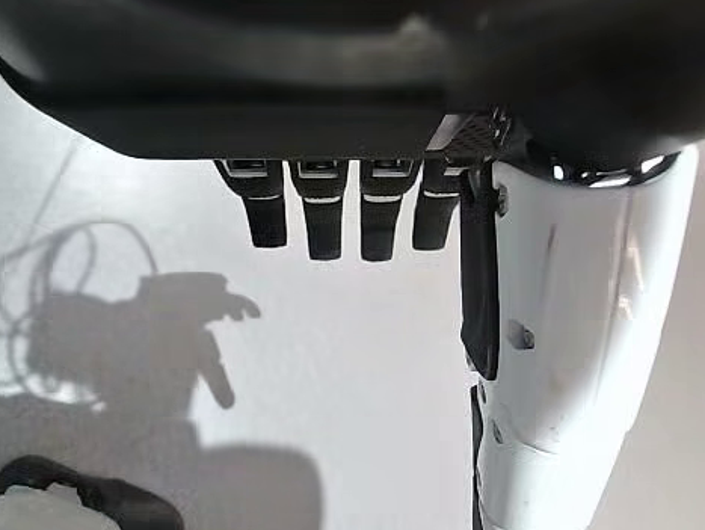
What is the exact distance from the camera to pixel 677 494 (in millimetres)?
747

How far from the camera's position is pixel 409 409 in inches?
22.10

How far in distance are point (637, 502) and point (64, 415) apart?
2.474 ft

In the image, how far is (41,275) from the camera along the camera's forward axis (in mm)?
429

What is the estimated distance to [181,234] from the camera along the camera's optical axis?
0.492 metres

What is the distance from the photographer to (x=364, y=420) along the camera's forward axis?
0.531 m

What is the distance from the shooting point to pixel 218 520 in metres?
0.440

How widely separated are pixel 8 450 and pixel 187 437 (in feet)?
0.449

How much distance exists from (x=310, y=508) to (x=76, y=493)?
0.211m

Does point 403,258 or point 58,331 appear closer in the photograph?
point 58,331

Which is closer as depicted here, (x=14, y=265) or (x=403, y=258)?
(x=14, y=265)

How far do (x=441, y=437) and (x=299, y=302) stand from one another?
23.3 centimetres

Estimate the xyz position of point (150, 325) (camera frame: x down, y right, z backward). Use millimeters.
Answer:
(57, -188, -458)

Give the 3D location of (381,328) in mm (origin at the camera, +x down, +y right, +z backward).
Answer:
(75, 34, -573)

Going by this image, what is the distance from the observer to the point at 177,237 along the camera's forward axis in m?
0.489

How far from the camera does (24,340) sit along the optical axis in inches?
16.16

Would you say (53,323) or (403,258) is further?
(403,258)

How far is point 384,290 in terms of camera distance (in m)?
0.590

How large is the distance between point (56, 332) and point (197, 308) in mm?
118

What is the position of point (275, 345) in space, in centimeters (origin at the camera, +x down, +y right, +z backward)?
(8.3, -8.0, -50.8)

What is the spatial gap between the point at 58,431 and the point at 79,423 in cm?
1.6
